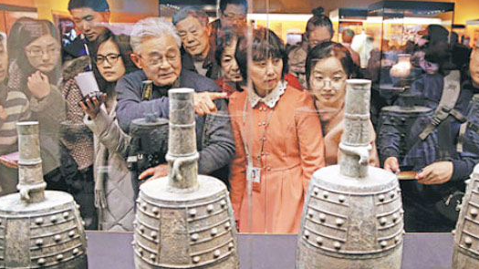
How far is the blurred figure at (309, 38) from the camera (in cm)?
181.7
